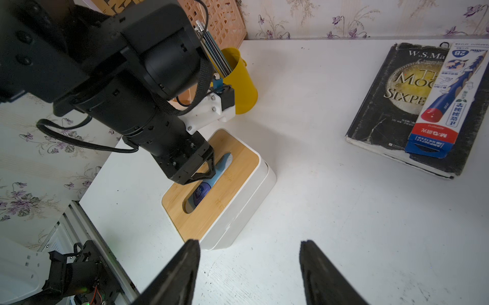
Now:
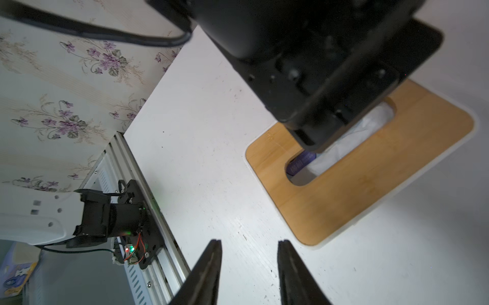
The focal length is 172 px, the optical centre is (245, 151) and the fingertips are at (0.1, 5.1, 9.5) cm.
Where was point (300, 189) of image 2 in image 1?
[189, 216]
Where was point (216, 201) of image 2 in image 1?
[163, 234]
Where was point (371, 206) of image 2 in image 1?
[220, 214]
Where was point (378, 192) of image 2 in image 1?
[222, 206]
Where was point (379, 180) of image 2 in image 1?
[223, 200]
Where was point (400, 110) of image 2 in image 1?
[234, 158]
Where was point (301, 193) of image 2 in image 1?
[189, 217]
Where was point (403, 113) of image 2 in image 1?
[235, 159]
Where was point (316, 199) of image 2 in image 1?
[196, 219]
